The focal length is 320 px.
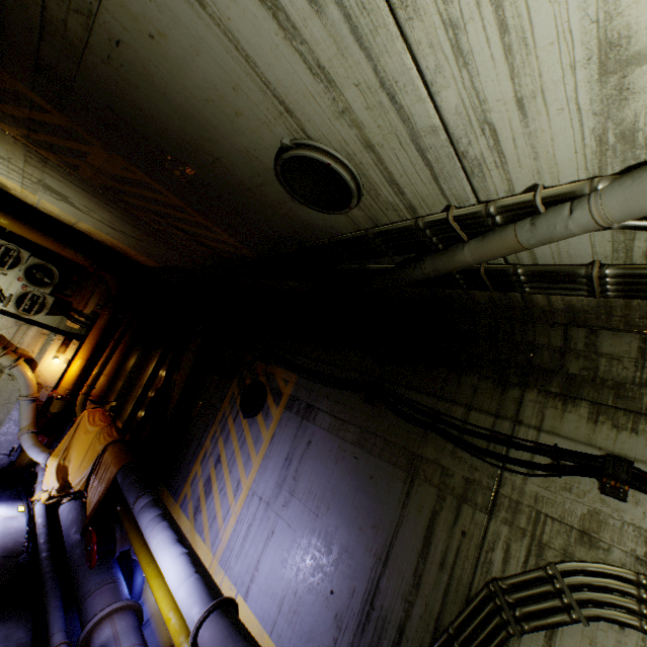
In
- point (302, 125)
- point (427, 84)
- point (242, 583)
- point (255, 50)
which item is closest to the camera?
point (427, 84)

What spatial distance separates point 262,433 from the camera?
656 cm

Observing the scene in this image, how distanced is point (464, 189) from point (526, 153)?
1.59ft

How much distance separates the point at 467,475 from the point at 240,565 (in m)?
4.22

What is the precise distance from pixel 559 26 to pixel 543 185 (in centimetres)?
87

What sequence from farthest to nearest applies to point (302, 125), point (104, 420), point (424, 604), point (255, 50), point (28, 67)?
1. point (104, 420)
2. point (424, 604)
3. point (28, 67)
4. point (302, 125)
5. point (255, 50)

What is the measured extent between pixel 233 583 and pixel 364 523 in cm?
280

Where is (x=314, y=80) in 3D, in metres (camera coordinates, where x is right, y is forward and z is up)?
(-0.06, 2.04, 1.52)

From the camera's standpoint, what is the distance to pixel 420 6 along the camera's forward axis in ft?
4.84

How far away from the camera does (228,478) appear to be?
665cm

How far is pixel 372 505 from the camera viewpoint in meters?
4.57

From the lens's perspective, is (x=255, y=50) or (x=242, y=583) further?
(x=242, y=583)

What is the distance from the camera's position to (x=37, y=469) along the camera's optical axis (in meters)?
9.23

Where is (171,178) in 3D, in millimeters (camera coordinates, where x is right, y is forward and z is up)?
(-1928, 4120, 1837)

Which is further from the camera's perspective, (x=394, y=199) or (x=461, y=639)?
(x=461, y=639)

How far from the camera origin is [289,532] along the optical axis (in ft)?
17.2

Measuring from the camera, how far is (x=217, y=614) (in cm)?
410

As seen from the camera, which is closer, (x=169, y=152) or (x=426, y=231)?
(x=426, y=231)

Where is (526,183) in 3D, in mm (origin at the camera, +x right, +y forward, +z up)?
(1328, 2125, 916)

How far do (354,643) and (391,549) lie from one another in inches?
45.6

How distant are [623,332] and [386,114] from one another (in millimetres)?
3256

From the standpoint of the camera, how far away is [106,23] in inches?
89.1

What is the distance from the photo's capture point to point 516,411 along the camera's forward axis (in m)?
3.95
